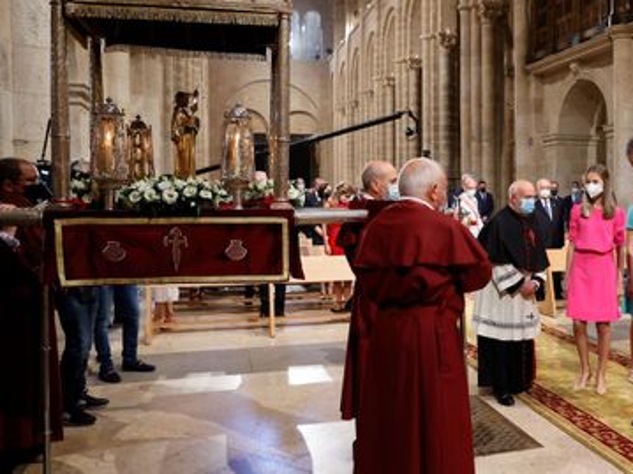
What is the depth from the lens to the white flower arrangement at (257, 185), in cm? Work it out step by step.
Edge pixels: (259, 170), (259, 199)
Physical size parallel to the image plane ≈ 20.6 cm
Size in pixels = 199 - 170 = 29 px
Focal length ≈ 740 px
Depth = focal length * physical size / size in pixels = 740 * 20.6 / 29 = 525.7 cm
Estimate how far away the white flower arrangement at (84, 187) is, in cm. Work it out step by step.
Edge pixels: (84, 172), (84, 202)
Physical size parallel to the image plane ≈ 19.5 cm
Size in pixels = 202 - 172 = 30 px
Depth = focal length * physical size / size in pixels = 740 * 19.5 / 30 = 481.0 cm
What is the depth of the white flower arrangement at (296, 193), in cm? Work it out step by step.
Edge pixels: (296, 179), (296, 207)
Physical size parallel to the image plane ≈ 19.5 cm
Size in pixels = 207 - 179 = 28 px
Depth = focal length * physical size / size in pixels = 740 * 19.5 / 28 = 515.4 cm
